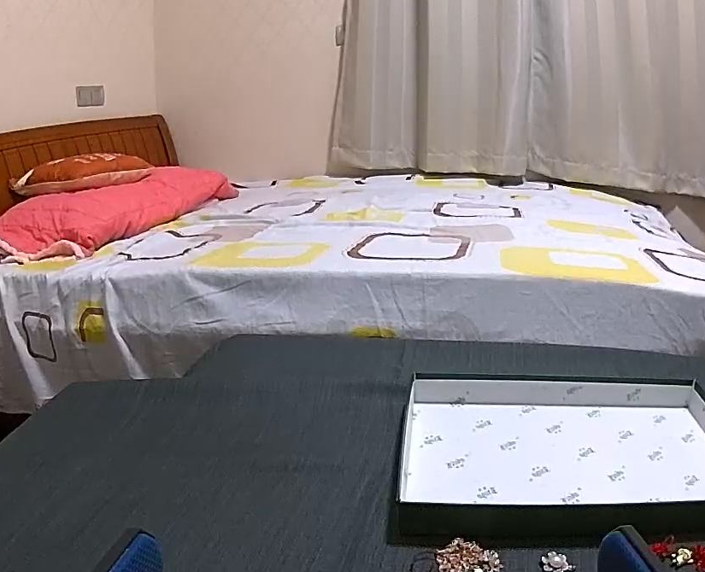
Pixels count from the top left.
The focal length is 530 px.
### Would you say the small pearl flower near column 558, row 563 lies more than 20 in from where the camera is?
Nope.

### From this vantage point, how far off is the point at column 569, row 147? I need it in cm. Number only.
190

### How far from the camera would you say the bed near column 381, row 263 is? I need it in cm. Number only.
88

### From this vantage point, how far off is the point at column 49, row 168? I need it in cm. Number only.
142

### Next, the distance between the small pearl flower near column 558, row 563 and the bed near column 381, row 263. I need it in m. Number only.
0.62

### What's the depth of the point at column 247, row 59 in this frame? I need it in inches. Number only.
86

